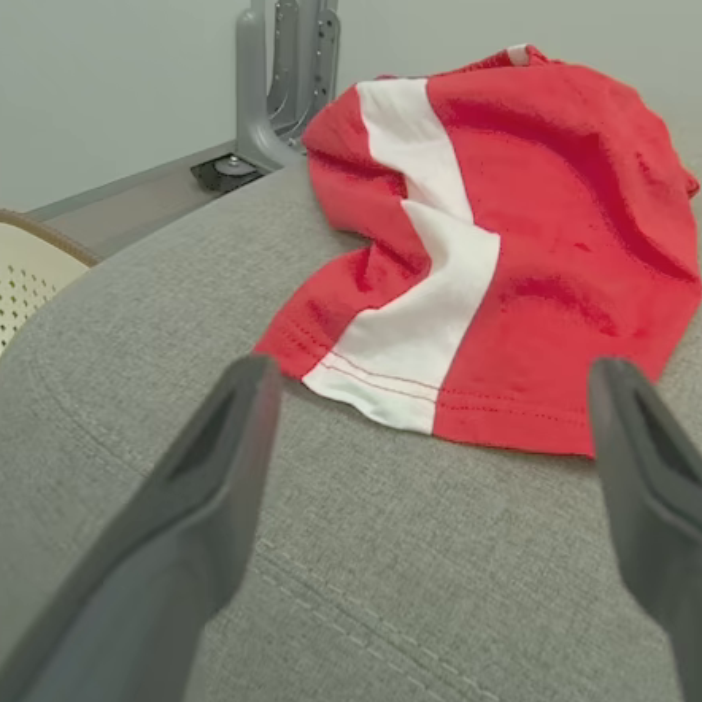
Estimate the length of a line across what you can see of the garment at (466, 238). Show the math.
Real size ≈ 15.8 cm
Opposite edges: (323, 207), (700, 289)
Apparent size = √((700 − 323)² + (289 − 207)²) = 386 px
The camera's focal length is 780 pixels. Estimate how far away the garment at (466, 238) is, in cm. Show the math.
Depth = focal length × real size ÷ apparent size = 780 × 15.8 ÷ 386 = 31.9 cm
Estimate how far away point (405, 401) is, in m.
0.25
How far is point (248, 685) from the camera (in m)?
0.22
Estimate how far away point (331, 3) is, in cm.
91.8
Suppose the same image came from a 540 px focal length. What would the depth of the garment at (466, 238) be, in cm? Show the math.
Depth = focal length × real size ÷ apparent size = 540 × 15.8 ÷ 386 = 22.1 cm
